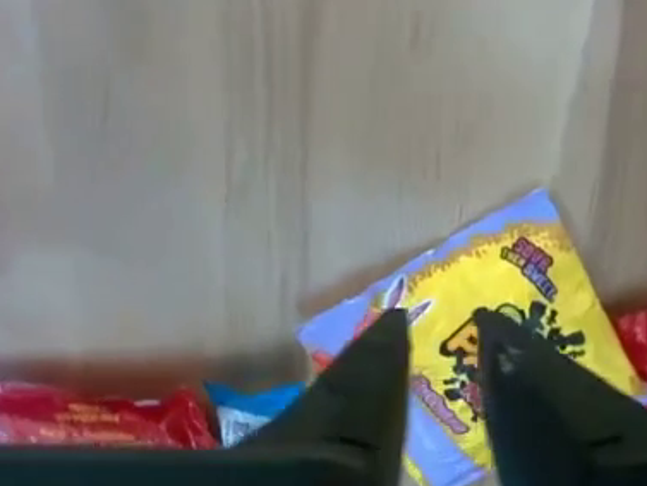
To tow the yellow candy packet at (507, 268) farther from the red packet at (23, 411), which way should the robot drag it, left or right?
Right
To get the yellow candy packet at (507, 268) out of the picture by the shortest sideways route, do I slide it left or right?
Right
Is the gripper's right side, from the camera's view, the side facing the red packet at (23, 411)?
No
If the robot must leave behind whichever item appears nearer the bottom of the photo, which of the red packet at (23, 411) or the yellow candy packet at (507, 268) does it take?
The yellow candy packet
